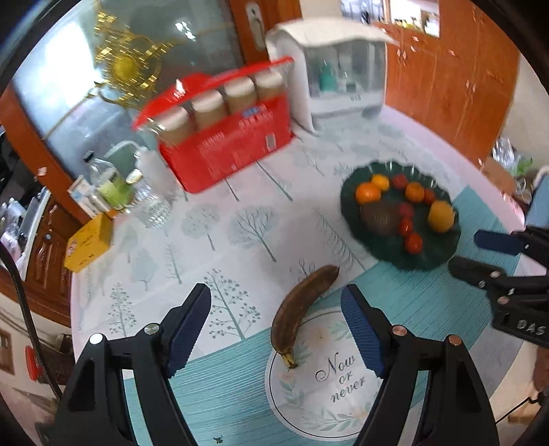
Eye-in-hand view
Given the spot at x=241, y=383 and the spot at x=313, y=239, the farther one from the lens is the spot at x=313, y=239.
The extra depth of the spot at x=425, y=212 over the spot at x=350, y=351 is 3.1 in.
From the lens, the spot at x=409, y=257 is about 11.0 in away.
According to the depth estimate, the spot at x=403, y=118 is 19.8 in from the camera.
